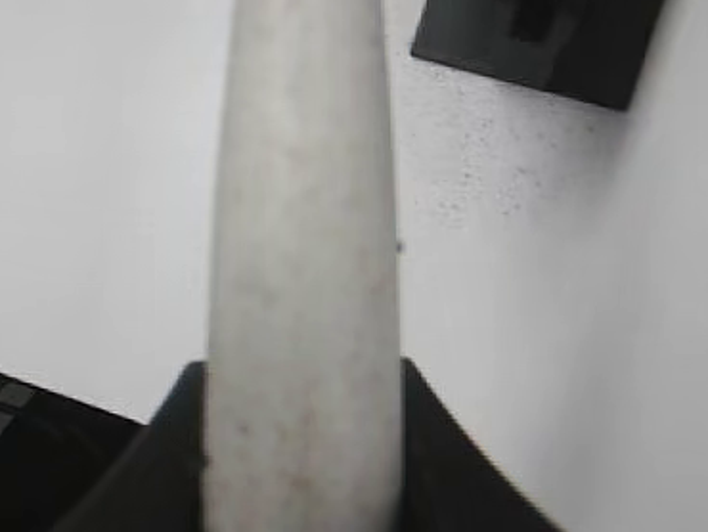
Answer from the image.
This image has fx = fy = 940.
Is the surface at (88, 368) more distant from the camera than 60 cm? No.
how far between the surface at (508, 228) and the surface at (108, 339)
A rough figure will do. 16 cm.
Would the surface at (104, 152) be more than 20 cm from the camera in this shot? Yes.
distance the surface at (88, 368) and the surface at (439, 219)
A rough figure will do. 14 cm.
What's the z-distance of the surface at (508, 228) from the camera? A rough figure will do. 33 cm.
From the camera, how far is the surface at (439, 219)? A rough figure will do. 34 cm.
